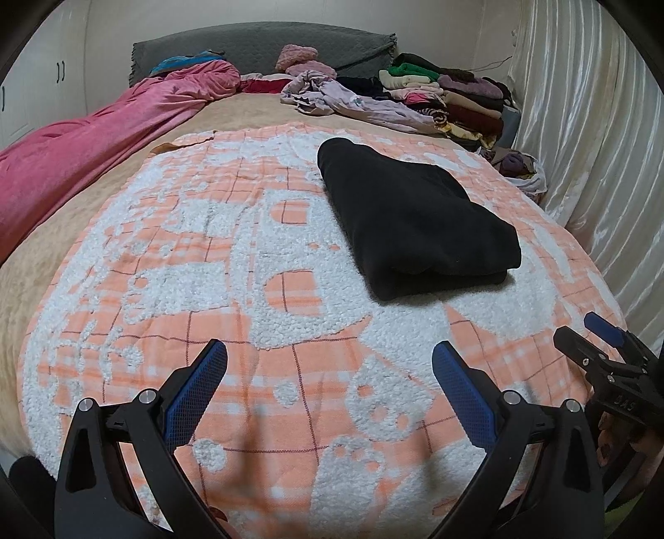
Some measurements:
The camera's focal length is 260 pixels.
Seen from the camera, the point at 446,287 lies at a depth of 23.2 centimeters.
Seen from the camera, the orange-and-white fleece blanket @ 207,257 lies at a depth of 23.0 centimeters.
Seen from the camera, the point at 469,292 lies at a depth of 23.4 centimeters.
